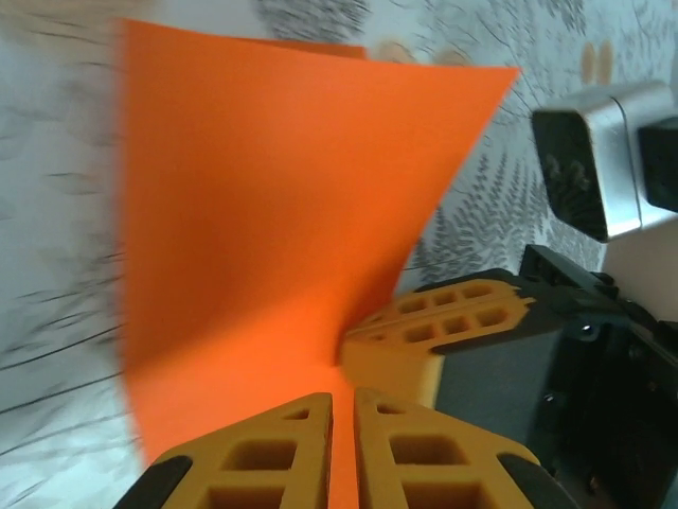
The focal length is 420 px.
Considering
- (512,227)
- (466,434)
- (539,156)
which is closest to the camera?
(466,434)

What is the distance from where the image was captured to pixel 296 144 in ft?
0.40

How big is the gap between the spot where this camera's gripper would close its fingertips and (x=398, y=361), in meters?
0.04

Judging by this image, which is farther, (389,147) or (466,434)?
(389,147)

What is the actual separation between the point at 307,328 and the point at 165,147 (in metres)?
0.07

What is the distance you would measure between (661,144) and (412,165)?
75 millimetres

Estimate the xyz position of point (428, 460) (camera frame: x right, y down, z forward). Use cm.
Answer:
(1.6, 3.6, 7.2)

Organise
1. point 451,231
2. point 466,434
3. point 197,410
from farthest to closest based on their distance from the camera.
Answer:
point 451,231 → point 197,410 → point 466,434

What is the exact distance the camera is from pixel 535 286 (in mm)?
146

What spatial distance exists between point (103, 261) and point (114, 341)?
2.0 centimetres

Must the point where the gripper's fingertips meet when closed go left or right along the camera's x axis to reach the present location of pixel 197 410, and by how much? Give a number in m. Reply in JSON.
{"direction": "left", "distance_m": 0.040}

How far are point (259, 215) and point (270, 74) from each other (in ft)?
0.13

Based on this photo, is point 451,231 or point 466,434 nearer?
point 466,434

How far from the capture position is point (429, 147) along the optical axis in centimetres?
16.2

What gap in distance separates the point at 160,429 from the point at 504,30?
0.728 feet

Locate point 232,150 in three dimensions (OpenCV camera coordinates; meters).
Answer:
(-0.027, -0.028, 0.110)

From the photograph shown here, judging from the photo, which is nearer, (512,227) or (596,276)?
(596,276)

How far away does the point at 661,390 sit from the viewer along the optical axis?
0.359ft

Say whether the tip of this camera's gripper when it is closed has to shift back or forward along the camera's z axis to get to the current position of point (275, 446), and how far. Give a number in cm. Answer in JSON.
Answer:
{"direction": "back", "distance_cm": 2.2}

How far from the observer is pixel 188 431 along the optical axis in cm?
11.5

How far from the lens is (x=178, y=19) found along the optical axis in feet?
0.32

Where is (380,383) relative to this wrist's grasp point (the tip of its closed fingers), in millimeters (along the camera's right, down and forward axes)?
(13, 7, 42)

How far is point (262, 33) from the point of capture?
112 millimetres

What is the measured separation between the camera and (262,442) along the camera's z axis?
2.79 inches

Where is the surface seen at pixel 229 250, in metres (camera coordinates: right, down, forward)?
(-0.029, -0.001, 0.114)

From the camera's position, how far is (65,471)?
9.4 centimetres

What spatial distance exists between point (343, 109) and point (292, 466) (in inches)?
4.08
